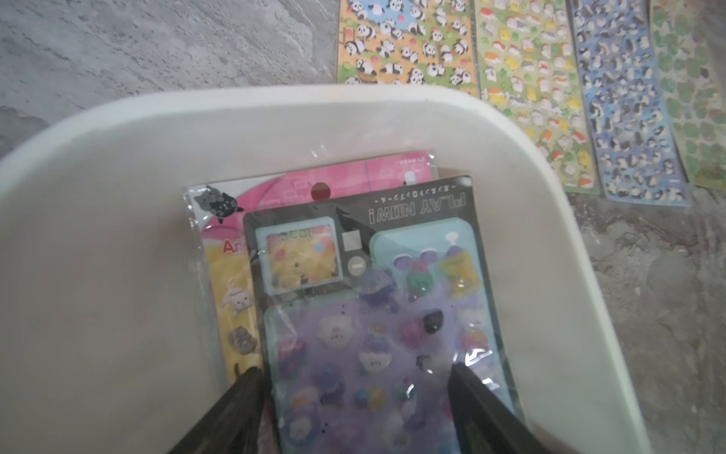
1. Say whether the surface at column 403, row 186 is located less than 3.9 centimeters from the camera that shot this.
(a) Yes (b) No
(b) No
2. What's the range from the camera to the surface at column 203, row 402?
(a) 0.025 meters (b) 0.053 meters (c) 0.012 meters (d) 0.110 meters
(d) 0.110 meters
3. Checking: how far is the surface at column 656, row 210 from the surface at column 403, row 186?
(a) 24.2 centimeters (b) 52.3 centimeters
(a) 24.2 centimeters
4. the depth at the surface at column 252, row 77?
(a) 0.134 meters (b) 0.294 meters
(a) 0.134 meters
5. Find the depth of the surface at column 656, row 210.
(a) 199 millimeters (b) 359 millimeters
(a) 199 millimeters
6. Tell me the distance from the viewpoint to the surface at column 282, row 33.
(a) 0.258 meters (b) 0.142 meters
(b) 0.142 meters
